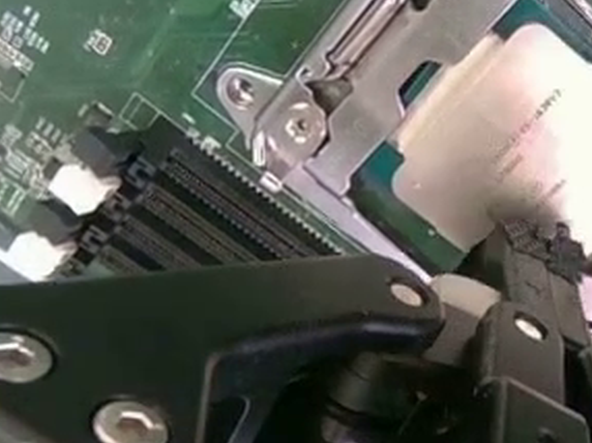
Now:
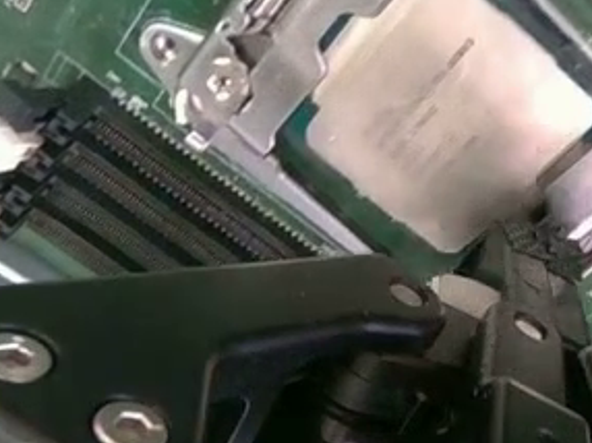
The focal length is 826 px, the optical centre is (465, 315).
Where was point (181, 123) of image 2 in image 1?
[256, 164]
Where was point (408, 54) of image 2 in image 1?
[488, 102]
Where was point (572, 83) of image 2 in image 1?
out of view
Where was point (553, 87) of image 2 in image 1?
out of view
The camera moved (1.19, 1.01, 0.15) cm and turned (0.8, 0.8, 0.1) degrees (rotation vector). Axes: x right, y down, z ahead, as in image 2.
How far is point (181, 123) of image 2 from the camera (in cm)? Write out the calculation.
Match in image 1: (256, 164)
Lens distortion: small
Corrected for the turn = (256, 164) rotated by (-0.8, -0.8, -0.1) degrees = (244, 176)
Shift in x = 244 - 181 = 63 px
Pixels from centre = 244 - 465 = -221 px
Depth = (focal length * move right - pixels from centre * move ahead) / shift = (826 * 1.19 - (-221) * 0.15) / 63 = (982.94 - (-33.15)) / 63 = 1016.09 / 63 = 16.1 cm
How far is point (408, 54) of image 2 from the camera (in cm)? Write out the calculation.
Match in image 1: (488, 102)
Lens distortion: small
Corrected for the turn = (488, 102) rotated by (-0.8, -0.8, -0.1) degrees = (476, 114)
Shift in x = 476 - 408 = 68 px
Pixels from centre = 476 - 465 = 11 px
Depth = (focal length * move right - pixels from centre * move ahead) / shift = (826 * 1.19 - 11 * 0.15) / 68 = (982.94 - 1.65) / 68 = 981.29 / 68 = 14.4 cm
